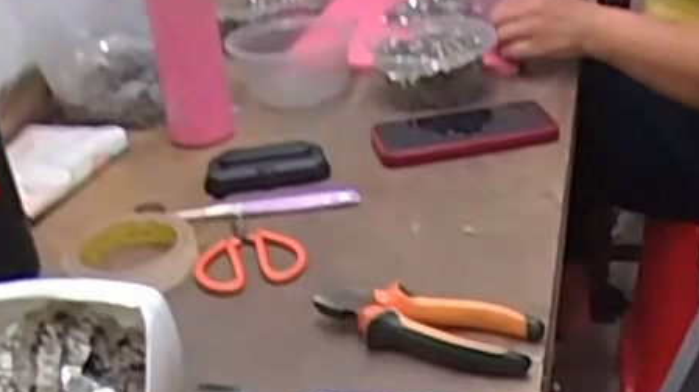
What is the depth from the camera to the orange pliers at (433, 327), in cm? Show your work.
Edges: (312, 297), (537, 341)
True span across the view ≈ 15.0 cm
Apparent span = √((537 - 312)² + (341 - 297)²) = 229 px
Focal length ≈ 970 px
Depth = focal length × true span / apparent span = 970 × 15.0 / 229 = 63.5 cm
